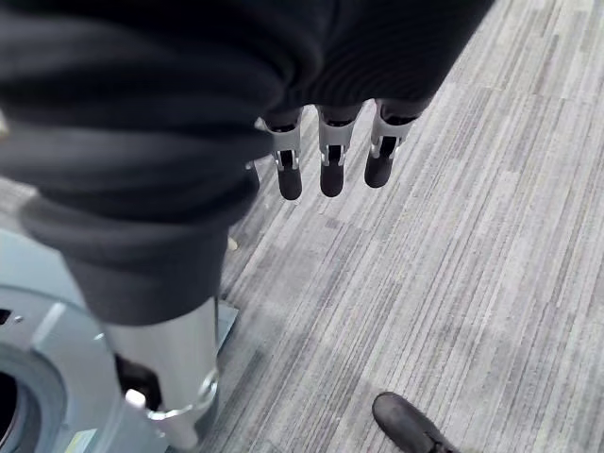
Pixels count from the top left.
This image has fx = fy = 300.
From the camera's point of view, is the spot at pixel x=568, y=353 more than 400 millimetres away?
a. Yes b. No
a
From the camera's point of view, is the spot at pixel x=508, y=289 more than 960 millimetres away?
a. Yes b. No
b
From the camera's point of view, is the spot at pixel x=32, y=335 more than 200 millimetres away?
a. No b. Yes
b
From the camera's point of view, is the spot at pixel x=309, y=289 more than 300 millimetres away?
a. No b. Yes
b
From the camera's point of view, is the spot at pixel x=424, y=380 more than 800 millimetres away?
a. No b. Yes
a
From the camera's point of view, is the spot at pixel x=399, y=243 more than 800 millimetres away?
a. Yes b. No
b
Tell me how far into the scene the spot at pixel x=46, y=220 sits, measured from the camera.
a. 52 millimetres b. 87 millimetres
a
